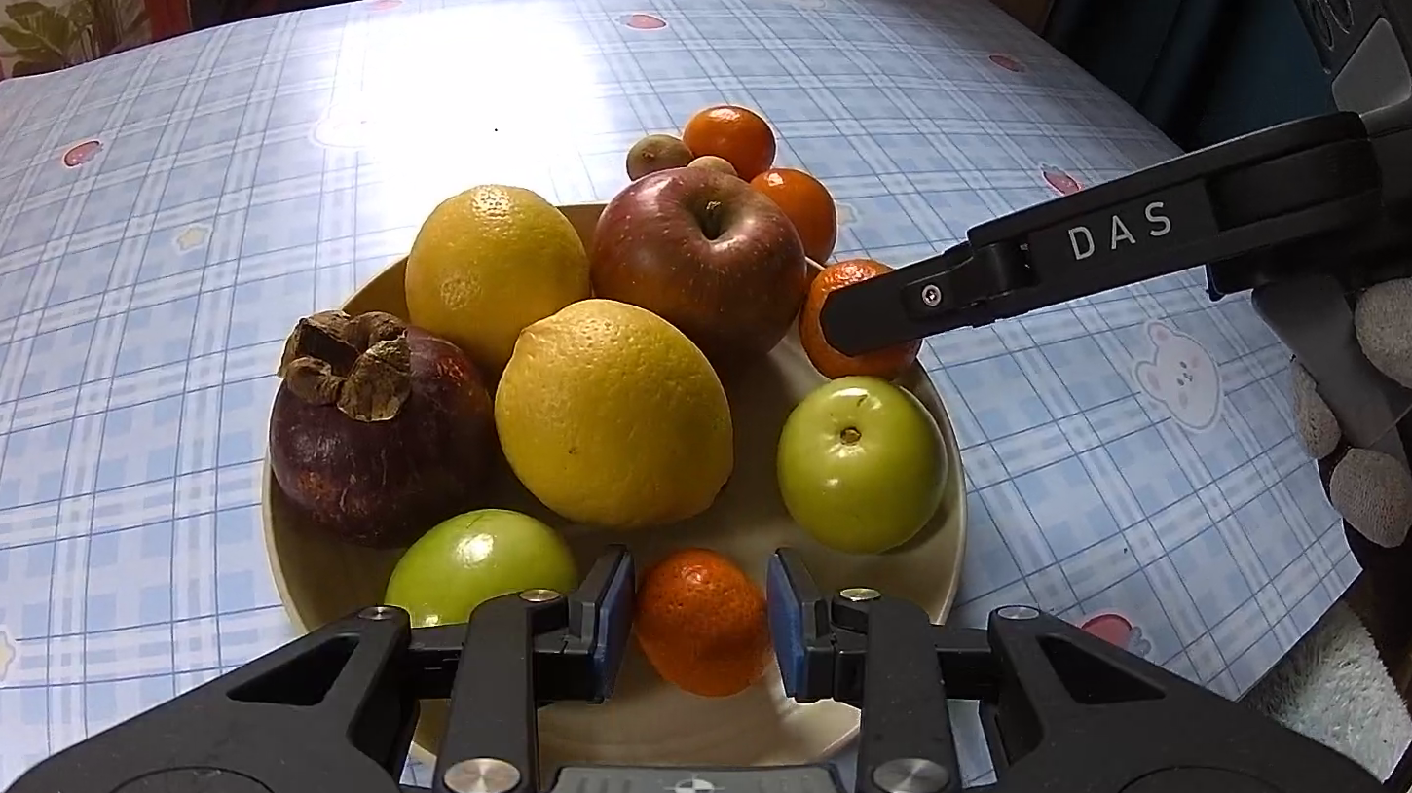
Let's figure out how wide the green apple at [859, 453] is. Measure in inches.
1.8
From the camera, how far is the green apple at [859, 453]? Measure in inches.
7.1
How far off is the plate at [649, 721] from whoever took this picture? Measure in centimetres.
15.5
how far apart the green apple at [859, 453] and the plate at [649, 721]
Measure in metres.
0.083
